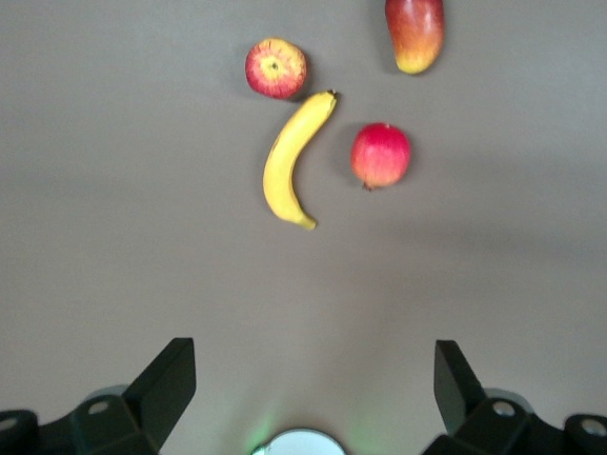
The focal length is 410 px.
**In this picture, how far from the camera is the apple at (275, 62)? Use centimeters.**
Roughly 47.7 centimeters.

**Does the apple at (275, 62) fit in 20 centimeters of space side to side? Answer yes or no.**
yes

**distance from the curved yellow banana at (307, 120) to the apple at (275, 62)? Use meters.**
The distance is about 0.081 meters.

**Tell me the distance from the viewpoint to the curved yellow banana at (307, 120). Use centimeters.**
Depth: 52.0 centimeters.

